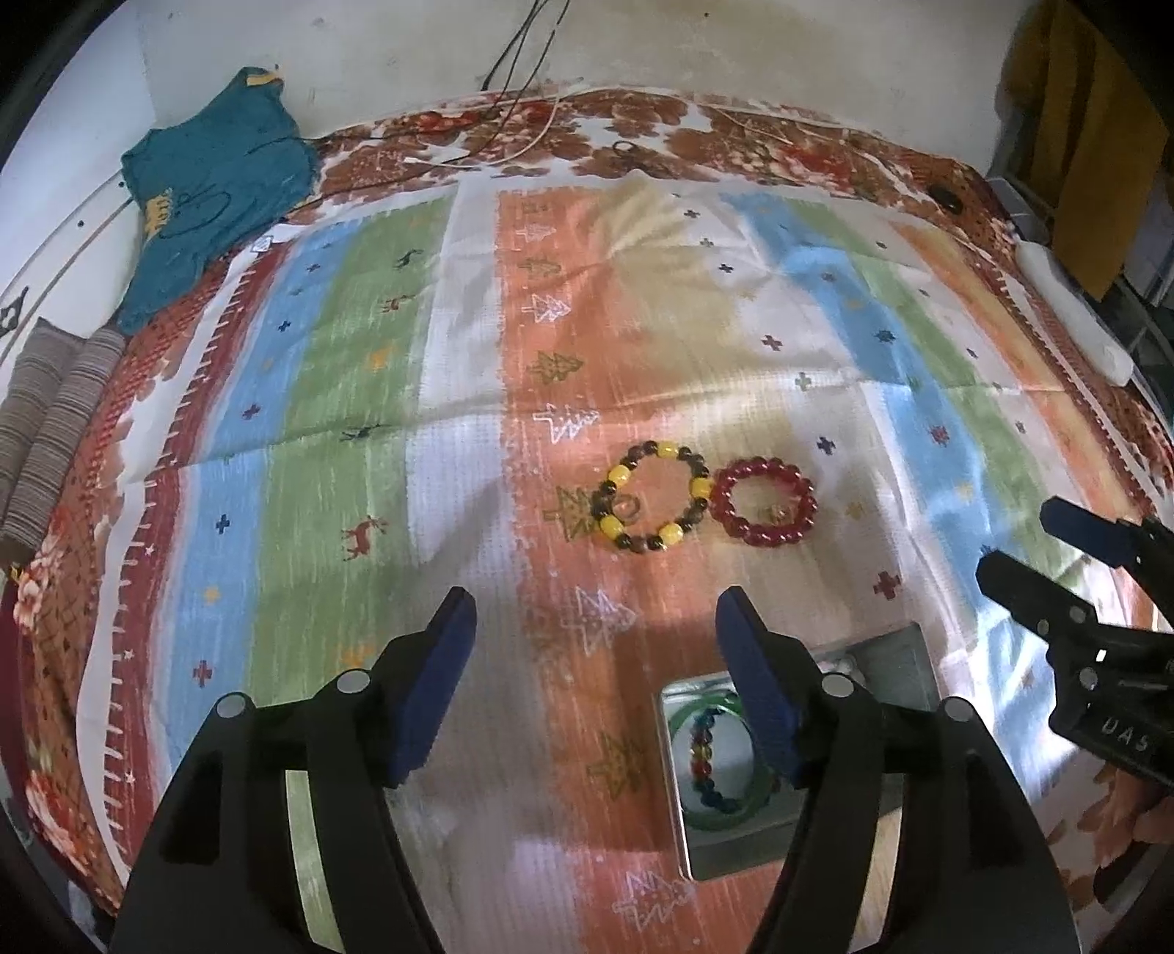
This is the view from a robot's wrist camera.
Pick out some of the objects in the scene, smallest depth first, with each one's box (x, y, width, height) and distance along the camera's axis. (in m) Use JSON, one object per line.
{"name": "metal tray", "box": [657, 624, 284, 257], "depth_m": 0.171}
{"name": "multicolored bead bracelet", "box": [669, 691, 112, 140], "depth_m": 0.183}
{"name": "green bangle", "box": [668, 691, 108, 140], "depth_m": 0.187}
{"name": "black and yellow bracelet", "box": [591, 440, 122, 113], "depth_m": 0.289}
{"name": "red bead bracelet", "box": [710, 456, 108, 91], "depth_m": 0.292}

